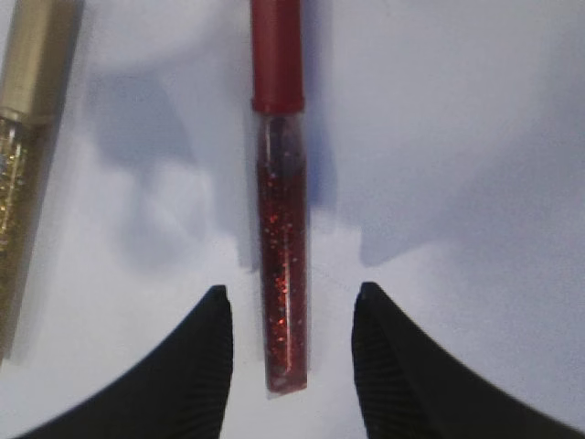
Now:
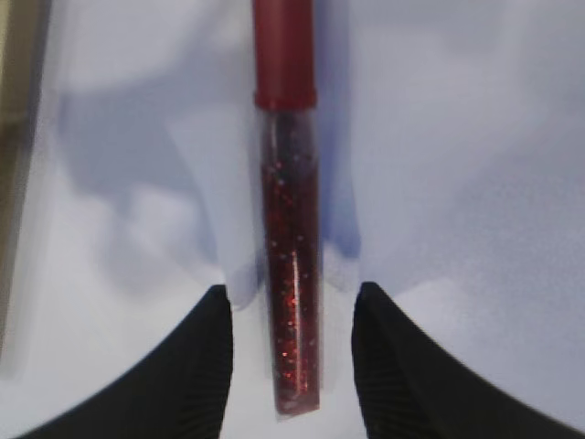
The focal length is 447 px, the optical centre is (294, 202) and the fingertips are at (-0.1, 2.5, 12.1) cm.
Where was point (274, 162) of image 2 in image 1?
[268, 158]
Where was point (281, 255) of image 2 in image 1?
[272, 241]
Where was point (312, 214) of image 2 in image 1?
[300, 204]
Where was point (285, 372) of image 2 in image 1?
[276, 350]
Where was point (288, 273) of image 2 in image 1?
[280, 257]
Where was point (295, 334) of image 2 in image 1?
[285, 313]
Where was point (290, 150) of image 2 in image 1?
[281, 148]
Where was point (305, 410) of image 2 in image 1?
[294, 388]
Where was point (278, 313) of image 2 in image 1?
[270, 294]
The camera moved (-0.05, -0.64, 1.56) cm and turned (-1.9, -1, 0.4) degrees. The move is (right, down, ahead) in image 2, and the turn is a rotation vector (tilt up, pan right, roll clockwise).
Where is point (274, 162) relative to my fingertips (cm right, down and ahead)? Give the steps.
In image 1: (268, 158)
Lens distortion: small
With the camera's turn undone = (268, 158) rotated by (1.9, 1, -0.4) degrees = (275, 143)
Parallax in y = 143 - 162 = -19 px
Pixels from centre = 143 - 202 = -59 px
Depth = (focal length × move down - pixels from centre × move ahead) / parallax = (447 × (-0.64) - (-59) × 1.56) / (-19) = (-286.08 - (-92.04)) / (-19) = -194.04 / (-19) = 10.2 cm
Right of the camera = (x - centre x) × depth / focal length = (274 - 294) × 10.2 / 447 = -0.5 cm
Down from the camera = (y - centre y) × depth / focal length = (162 - 202) × 10.2 / 447 = -0.9 cm
Offset = (right, down, depth) - fingertips = (-0.5, -0.9, 10.2) - (-0.1, 2.5, 12.1) = (-0.4, -3.4, -1.9) cm
If I closed now, would that point be between the fingertips? no
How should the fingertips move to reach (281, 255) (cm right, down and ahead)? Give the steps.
In image 1: (272, 241)
Lens distortion: small
With the camera's turn undone = (272, 241) rotated by (1.9, 1, -0.4) degrees = (280, 226)
Parallax in y = 226 - 255 = -29 px
Pixels from centre = 226 - 202 = 24 px
Depth = (focal length × move down - pixels from centre × move ahead) / parallax = (447 × (-0.64) - 24 × 1.56) / (-29) = (-286.08 - 37.44) / (-29) = -323.52 / (-29) = 11.2 cm
Right of the camera = (x - centre x) × depth / focal length = (281 - 294) × 11.2 / 447 = -0.3 cm
Down from the camera = (y - centre y) × depth / focal length = (255 - 202) × 11.2 / 447 = 1.3 cm
Offset = (right, down, depth) - fingertips = (-0.3, 1.3, 11.2) - (-0.1, 2.5, 12.1) = (-0.2, -1.2, -0.9) cm
If I closed now, would that point be between the fingertips? maybe
